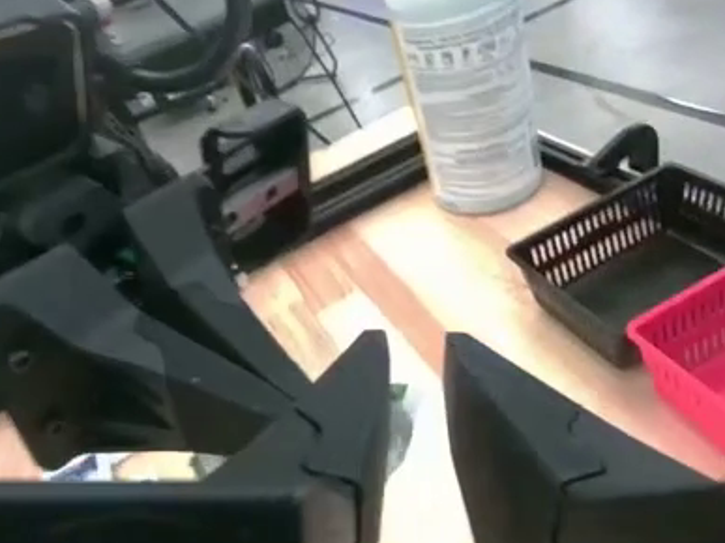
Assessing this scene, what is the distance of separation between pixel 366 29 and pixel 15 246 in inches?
154.22

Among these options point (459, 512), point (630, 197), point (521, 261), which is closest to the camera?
point (459, 512)

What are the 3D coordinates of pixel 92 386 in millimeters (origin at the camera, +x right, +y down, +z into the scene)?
(-69, 29, 156)

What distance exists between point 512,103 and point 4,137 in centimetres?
42.8

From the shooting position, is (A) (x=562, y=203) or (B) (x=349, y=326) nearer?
(B) (x=349, y=326)

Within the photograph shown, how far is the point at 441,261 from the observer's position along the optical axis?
532 millimetres

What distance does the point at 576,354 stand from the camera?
0.415 m

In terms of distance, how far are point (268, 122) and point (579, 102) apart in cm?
247.9

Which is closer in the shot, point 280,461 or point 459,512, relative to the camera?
point 280,461

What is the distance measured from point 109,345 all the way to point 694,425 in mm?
333

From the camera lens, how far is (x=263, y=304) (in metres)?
0.554

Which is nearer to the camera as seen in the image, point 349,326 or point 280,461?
point 280,461

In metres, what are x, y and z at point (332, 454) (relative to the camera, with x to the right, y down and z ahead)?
(-0.003, 0.019, 0.064)

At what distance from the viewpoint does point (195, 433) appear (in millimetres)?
144

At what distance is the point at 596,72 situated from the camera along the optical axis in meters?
2.565

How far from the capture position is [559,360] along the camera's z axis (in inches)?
16.32

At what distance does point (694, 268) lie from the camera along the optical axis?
0.439 m

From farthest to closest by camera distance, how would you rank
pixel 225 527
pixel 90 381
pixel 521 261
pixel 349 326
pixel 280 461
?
pixel 349 326, pixel 521 261, pixel 90 381, pixel 280 461, pixel 225 527

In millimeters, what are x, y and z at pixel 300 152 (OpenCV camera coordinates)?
(-22, -43, 221)

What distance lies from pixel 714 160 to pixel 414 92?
69.33 inches

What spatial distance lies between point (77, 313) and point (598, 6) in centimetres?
354.2

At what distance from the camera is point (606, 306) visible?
0.436m

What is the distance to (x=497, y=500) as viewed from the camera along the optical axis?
7.8 centimetres
